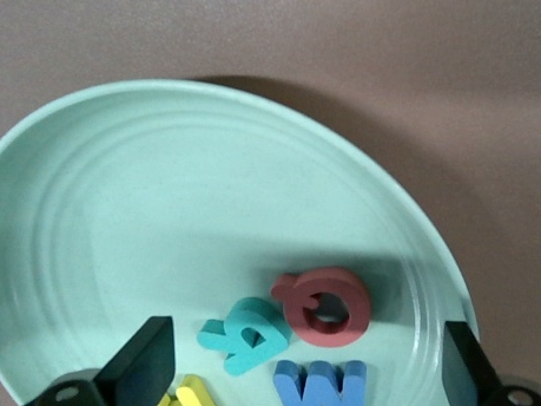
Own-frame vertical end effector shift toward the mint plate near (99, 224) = up
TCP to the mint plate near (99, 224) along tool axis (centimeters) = 2.4
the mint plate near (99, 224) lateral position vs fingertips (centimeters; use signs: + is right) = -8.7
